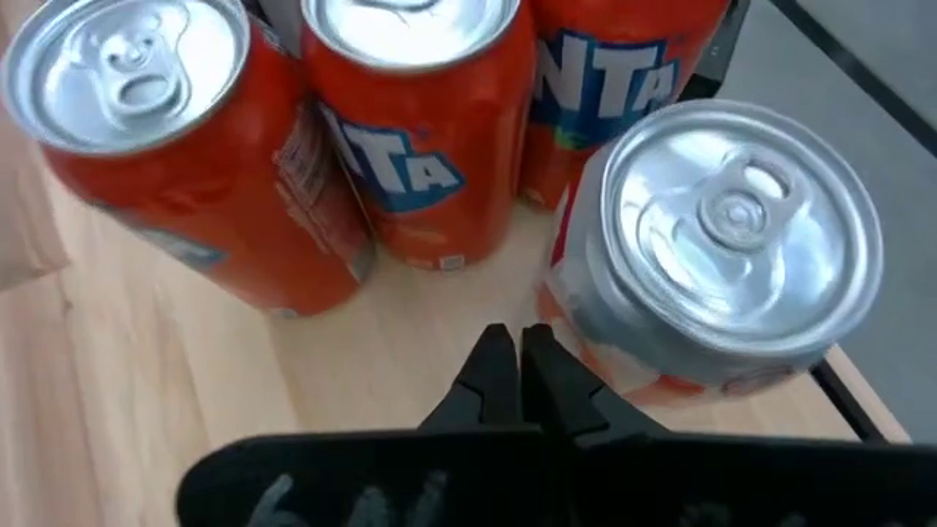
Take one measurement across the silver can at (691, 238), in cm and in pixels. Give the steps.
Real span ~ 6.2 cm
Edge pixels: (602, 148), (815, 362)
Span in the image = sqrt((815 - 602)**2 + (362 - 148)**2) = 302 px
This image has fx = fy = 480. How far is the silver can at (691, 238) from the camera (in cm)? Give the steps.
Distance = focal length * real span / span in the image = 480 * 6.2 / 302 = 9.9 cm
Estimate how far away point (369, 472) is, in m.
0.036
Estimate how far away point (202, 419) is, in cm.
23.6
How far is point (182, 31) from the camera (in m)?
0.113
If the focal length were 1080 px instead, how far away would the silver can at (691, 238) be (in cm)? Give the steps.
Distance = focal length * real span / span in the image = 1080 * 6.2 / 302 = 22.2 cm
